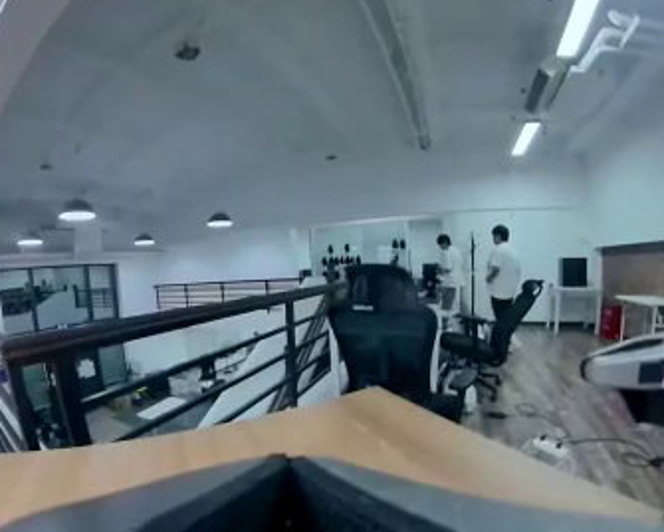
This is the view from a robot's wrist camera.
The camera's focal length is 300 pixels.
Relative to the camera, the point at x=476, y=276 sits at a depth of 539.3 centimeters.
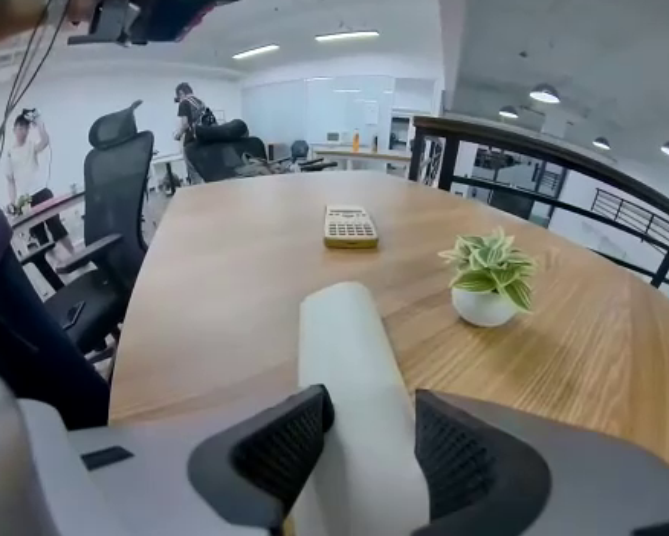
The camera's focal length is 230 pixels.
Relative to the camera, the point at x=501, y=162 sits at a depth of 566.6 centimeters.
